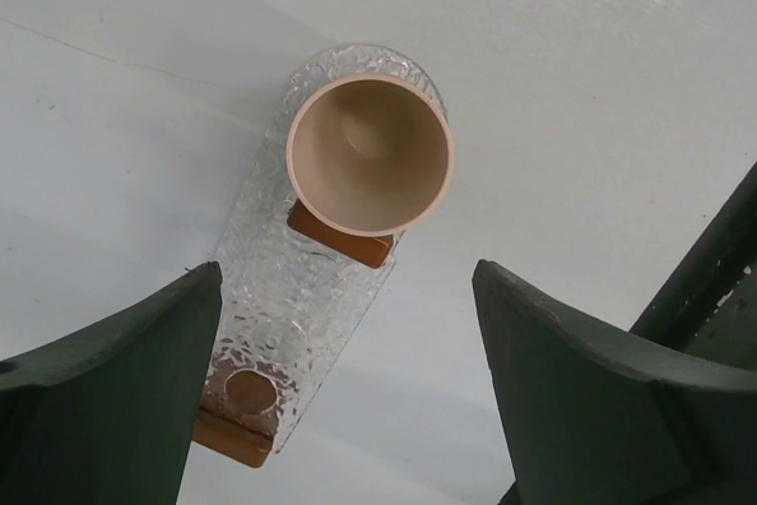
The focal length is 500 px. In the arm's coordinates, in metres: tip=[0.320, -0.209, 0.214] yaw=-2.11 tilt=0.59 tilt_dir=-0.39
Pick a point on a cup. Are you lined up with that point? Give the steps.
Cup: pixel (371, 154)
Spot straight below the gripper: (380, 144)
Gap right in the picture: about -0.006 m
Gap up in the picture: about -0.007 m
Picture right, in the arm's axes = (cos(yaw), sin(yaw)) = (cos(-2.11), sin(-2.11)) = (-0.513, -0.858)
Picture up, in the arm's axes = (-sin(yaw), cos(yaw)) = (0.858, -0.513)
Move = gap right * picture right + gap up * picture up = -0.006 * (-0.513, -0.858) + (-0.007) * (0.858, -0.513) = (-0.003, 0.009) m
New position = tip + move = (0.320, -0.209) + (-0.003, 0.009) = (0.317, -0.200) m
Distance to move = sqrt((-0.003)^2 + 0.009^2) = 0.009 m
Lined up (within 0.02 m)? 0.009 < 0.02, so yes
